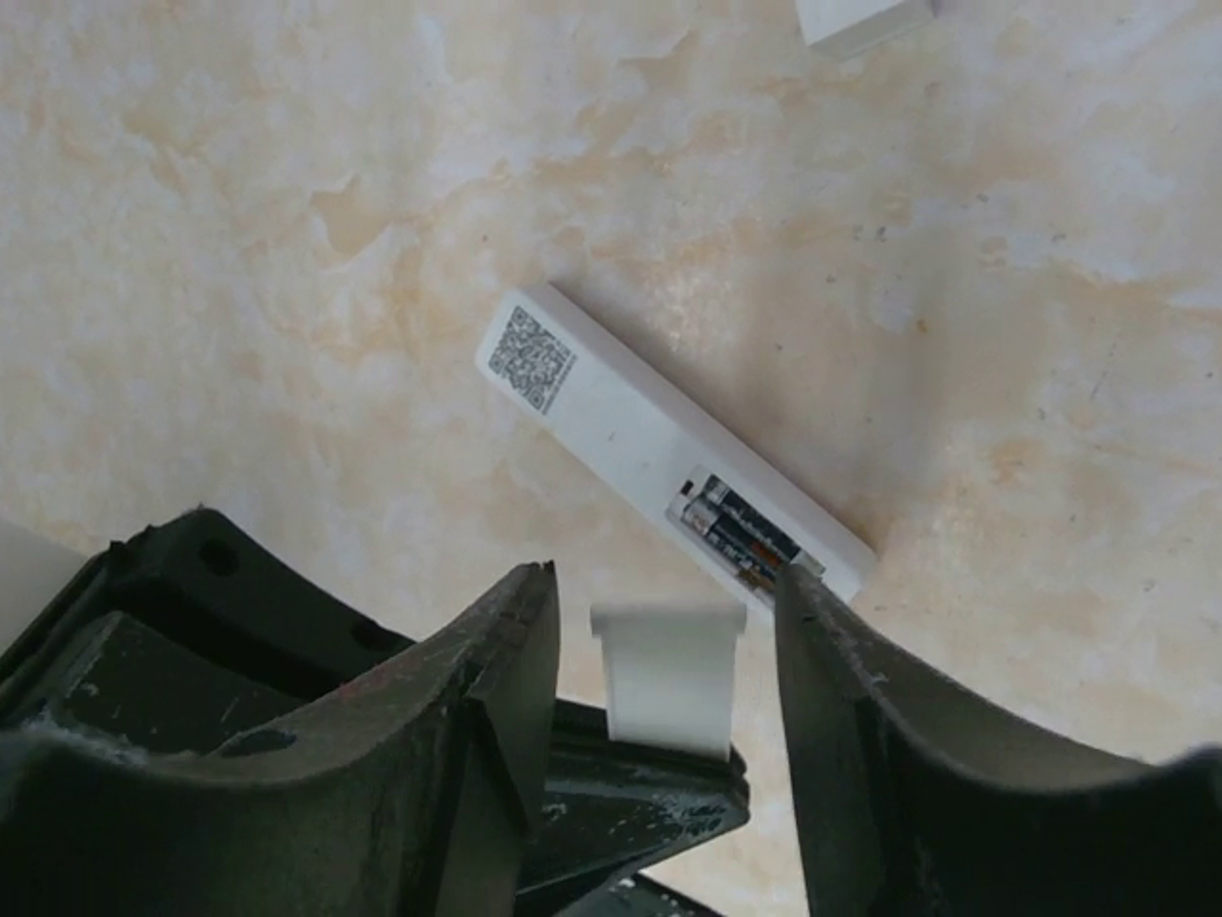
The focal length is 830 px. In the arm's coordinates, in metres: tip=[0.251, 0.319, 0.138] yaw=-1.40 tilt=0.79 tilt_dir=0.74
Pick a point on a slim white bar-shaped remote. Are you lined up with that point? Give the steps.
Slim white bar-shaped remote: at (619, 415)
Going straight down, the gripper lands at: (857, 455)
Error right in the image: about -0.071 m
Error up in the image: about 0.009 m
Image right, in the arm's axes = (cos(yaw), sin(yaw)) = (cos(-1.40), sin(-1.40)) = (0.170, -0.985)
Image up, in the arm's axes = (-sin(yaw), cos(yaw)) = (0.985, 0.170)
Move = error right * image right + error up * image up = -0.071 * (0.170, -0.985) + 0.009 * (0.985, 0.170) = (-0.003, 0.071) m
New position = tip + move = (0.251, 0.319) + (-0.003, 0.071) = (0.248, 0.390) m
Distance to move = sqrt((-0.003)^2 + 0.071^2) = 0.071 m
Lined up (within 0.02 m)? 0.071 >= 0.02, so no
